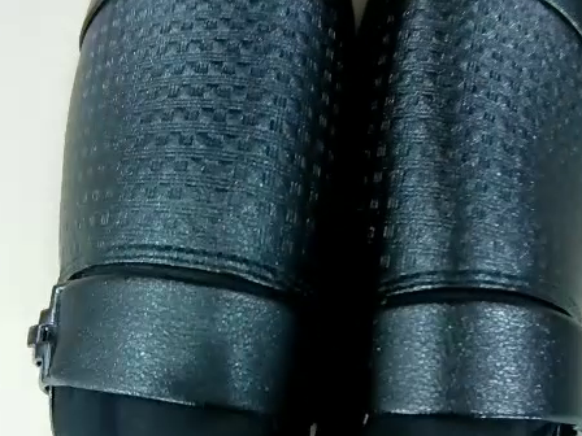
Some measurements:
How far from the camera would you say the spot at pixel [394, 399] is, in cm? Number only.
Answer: 9.3
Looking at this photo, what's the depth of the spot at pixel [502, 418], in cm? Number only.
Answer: 8.6
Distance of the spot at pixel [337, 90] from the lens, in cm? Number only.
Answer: 11.5
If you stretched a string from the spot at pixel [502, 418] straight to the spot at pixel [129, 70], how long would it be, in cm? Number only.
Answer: 11.5
